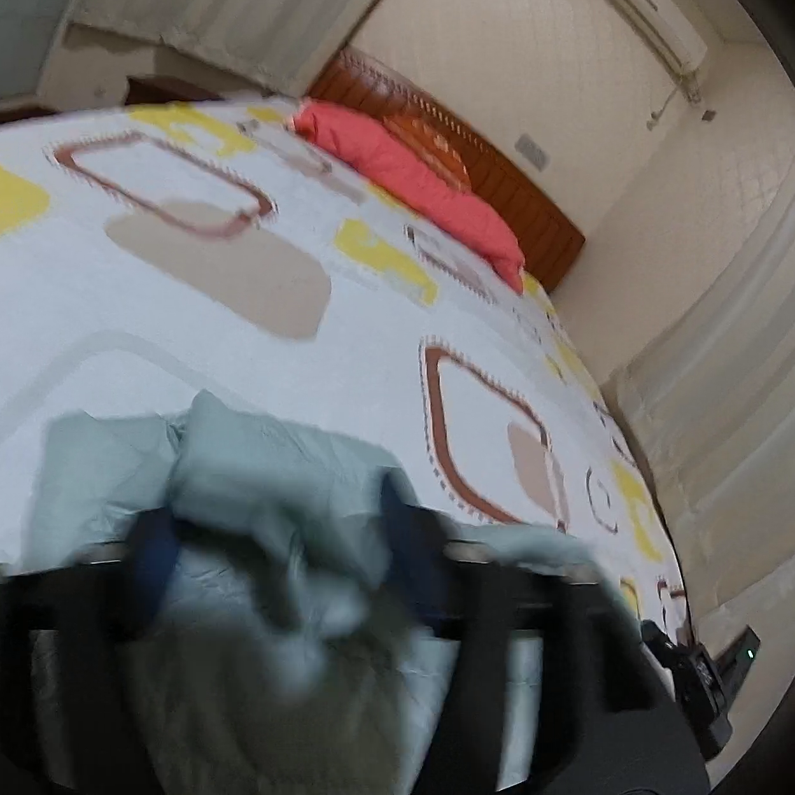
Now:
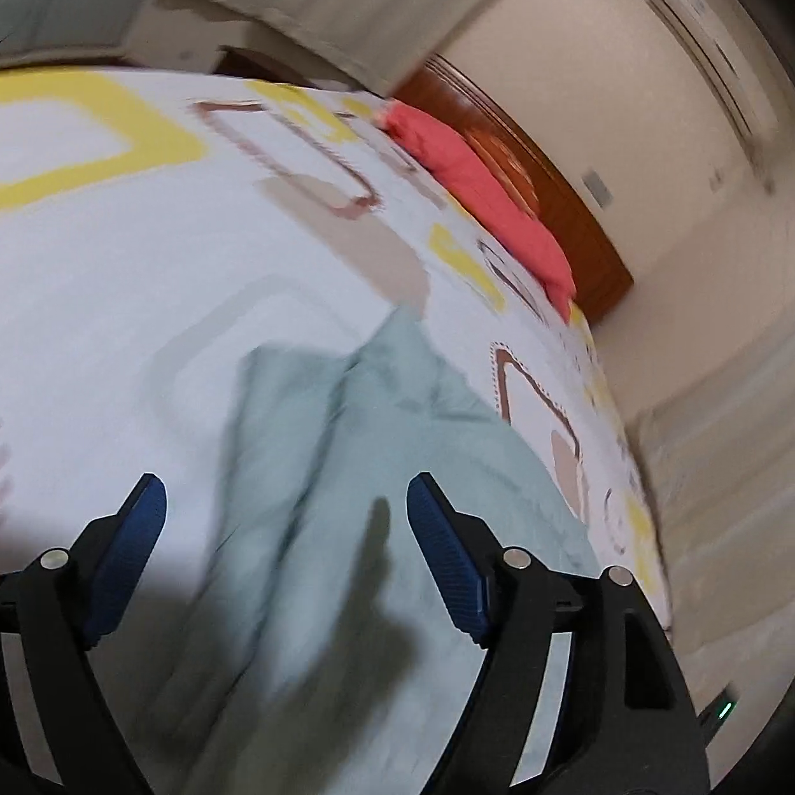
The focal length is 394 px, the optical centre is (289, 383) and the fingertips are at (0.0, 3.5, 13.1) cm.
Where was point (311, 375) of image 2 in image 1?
[122, 447]
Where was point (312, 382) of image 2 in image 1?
[122, 455]
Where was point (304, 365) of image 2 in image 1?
[114, 436]
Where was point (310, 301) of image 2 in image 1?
[147, 350]
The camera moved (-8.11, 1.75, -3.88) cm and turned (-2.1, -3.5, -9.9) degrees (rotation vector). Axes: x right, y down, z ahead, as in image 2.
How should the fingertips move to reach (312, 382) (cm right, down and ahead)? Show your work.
In image 1: (122, 455)
Lens distortion: too large to triangulate
Depth by eye: about 18.6 cm
Right of the camera = (x - centre x) * depth / focal length = (312 - 289) * 18.6 / 394 = 1.1 cm
Down from the camera = (y - centre y) * depth / focal length = (382 - 383) * 18.6 / 394 = 0.0 cm
From the fingertips = (right, down, depth) - fingertips = (1.1, 0.0, 18.6) - (0.0, 3.5, 13.1) = (1.1, -3.5, 5.5) cm
If I closed now, would that point be between the fingertips? no
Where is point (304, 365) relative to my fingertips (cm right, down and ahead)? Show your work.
In image 1: (114, 436)
Lens distortion: too large to triangulate
Depth by eye: about 19.3 cm
Right of the camera = (x - centre x) * depth / focal length = (304 - 289) * 19.3 / 394 = 0.7 cm
Down from the camera = (y - centre y) * depth / focal length = (365 - 383) * 19.3 / 394 = -0.9 cm
From the fingertips = (right, down, depth) - fingertips = (0.7, -0.9, 19.3) - (0.0, 3.5, 13.1) = (0.7, -4.4, 6.2) cm
If I closed now, would that point be between the fingertips? no
